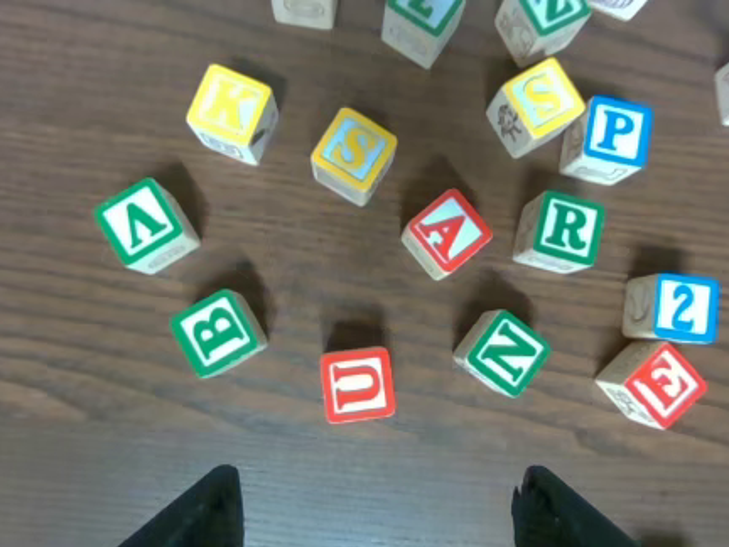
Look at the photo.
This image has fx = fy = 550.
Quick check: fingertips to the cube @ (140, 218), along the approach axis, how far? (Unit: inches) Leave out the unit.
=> 6
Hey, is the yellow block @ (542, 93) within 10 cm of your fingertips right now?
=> no
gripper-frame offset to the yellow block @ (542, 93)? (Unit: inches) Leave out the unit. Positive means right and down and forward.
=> [3, -2, 8]
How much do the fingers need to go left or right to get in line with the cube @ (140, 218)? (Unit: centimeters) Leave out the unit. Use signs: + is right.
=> -10
